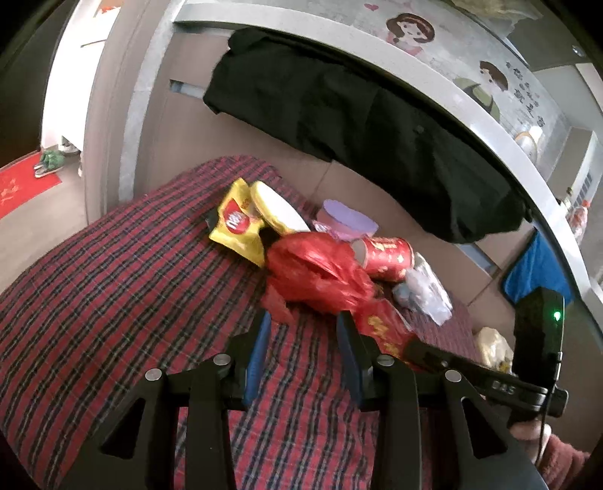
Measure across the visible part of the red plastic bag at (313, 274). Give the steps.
Actual size ≈ 9.0 cm
Edge pixels: (266, 283), (360, 266)
Apparent size = √((360 − 266)² + (283 − 266)²) = 96 px
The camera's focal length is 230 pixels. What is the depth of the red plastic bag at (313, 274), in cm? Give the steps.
Distance from the camera = focal length × actual size ÷ apparent size = 230 × 9.0 ÷ 96 = 21.6 cm
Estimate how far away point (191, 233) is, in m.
0.233
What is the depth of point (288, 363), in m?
0.175
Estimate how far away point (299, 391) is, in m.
0.159
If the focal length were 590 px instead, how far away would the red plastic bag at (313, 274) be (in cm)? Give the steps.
Distance from the camera = focal length × actual size ÷ apparent size = 590 × 9.0 ÷ 96 = 55.3 cm
